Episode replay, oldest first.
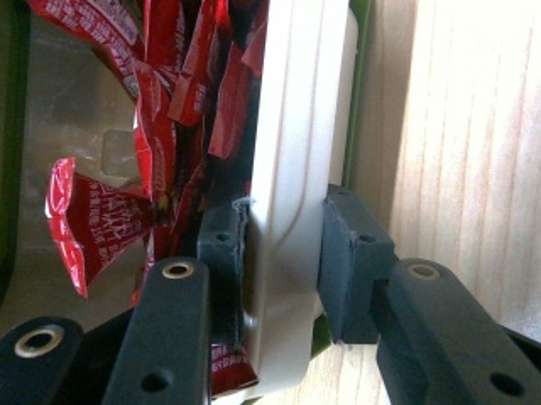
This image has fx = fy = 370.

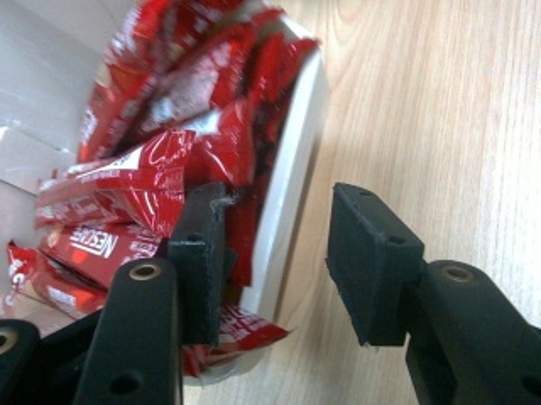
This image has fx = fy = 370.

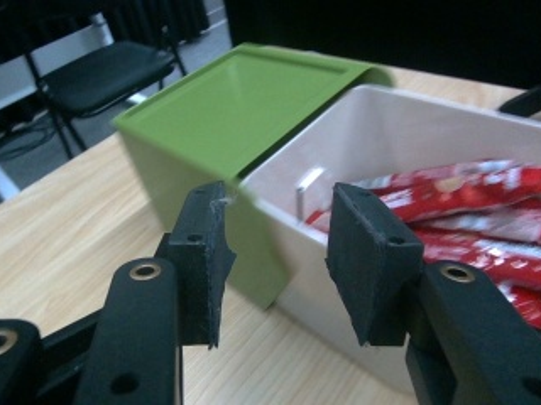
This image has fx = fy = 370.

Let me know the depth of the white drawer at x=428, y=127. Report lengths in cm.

24 centimeters

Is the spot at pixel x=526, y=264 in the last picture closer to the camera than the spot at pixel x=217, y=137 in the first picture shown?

No

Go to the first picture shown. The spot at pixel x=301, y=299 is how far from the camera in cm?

9 centimeters

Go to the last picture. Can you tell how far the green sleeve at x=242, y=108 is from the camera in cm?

24 centimeters

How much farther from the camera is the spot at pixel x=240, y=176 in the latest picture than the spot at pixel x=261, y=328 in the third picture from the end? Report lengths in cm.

11 centimeters

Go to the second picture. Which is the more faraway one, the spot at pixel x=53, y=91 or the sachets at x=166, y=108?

The spot at pixel x=53, y=91

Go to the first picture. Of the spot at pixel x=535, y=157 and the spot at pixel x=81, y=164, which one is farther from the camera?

The spot at pixel x=81, y=164

